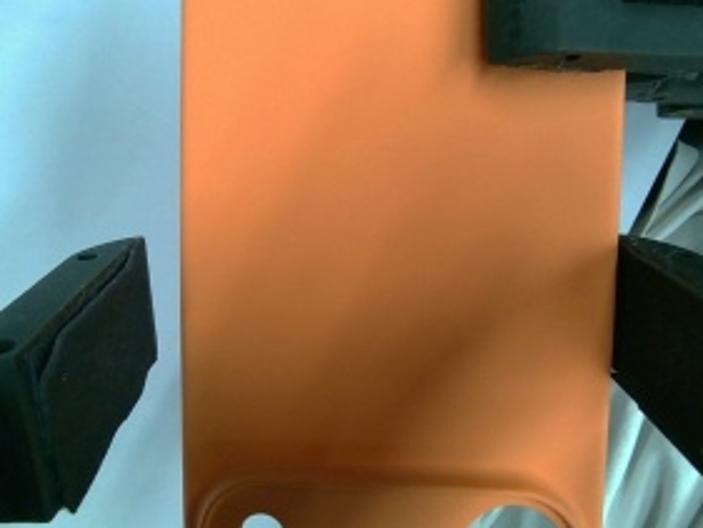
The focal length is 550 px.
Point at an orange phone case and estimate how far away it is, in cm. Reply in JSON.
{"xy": [399, 171], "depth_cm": 8.0}
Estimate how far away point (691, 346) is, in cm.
6.8
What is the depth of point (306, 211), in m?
0.08
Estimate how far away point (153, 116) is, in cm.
16.4
